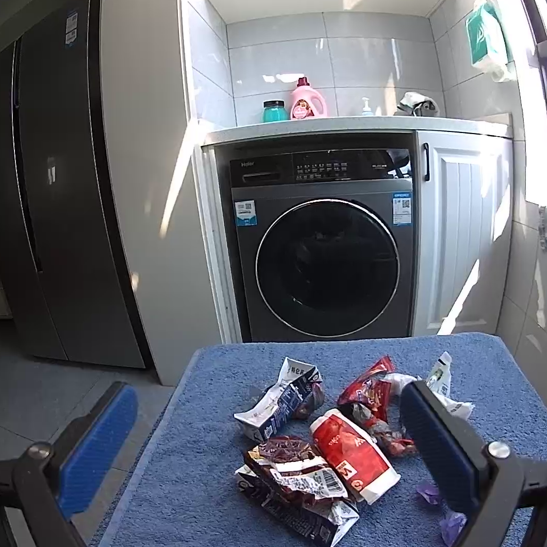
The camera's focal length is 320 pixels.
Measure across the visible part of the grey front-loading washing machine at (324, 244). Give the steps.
Actual span ≈ 60.7 cm
Edges: (237, 248), (416, 240)
Span in the image = sqrt((416 - 237)^2 + (248 - 240)^2) = 179 px
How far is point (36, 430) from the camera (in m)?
1.004
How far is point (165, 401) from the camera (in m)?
1.177
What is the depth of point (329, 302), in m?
1.076
